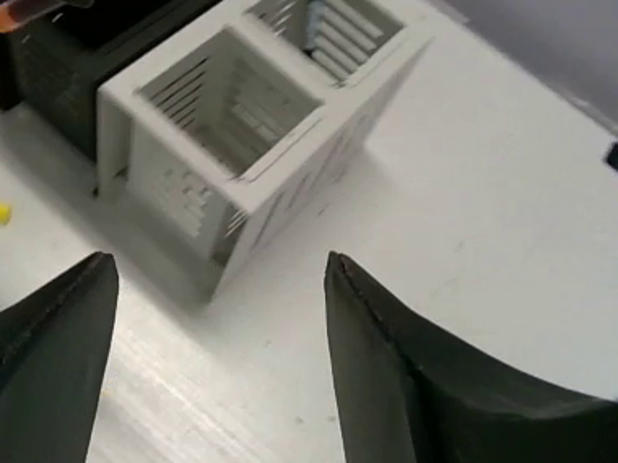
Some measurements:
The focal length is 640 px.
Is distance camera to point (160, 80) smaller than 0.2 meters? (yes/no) No.
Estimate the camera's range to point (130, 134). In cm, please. Around 38.5 centimeters.
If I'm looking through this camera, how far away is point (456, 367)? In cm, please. Around 8.7 centimeters.
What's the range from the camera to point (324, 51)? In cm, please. Around 45.4 centimeters.
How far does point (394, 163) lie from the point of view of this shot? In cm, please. Around 52.1 centimeters.
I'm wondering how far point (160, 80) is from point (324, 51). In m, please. Around 0.151 meters.
